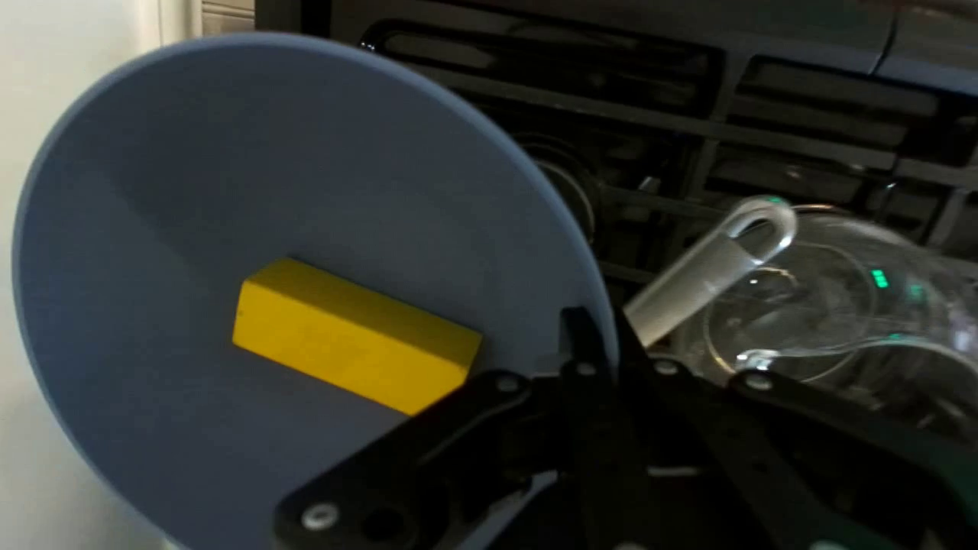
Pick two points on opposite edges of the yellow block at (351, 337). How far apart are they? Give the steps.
Physical size ≈ 3.8 cm
Edge pixels: (333, 384), (370, 291)
Size in pixels = sqrt((370 - 333)^2 + (384 - 291)^2) = 100 px
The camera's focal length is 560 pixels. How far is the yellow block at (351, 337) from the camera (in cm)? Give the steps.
Depth = focal length * physical size / size in pixels = 560 * 3.8 / 100 = 21.3 cm
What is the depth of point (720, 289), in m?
0.265
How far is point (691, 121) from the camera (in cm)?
34.1
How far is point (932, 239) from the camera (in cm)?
34.4
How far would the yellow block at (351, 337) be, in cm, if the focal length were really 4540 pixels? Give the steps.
Depth = focal length * physical size / size in pixels = 4540 * 3.8 / 100 = 172.5 cm
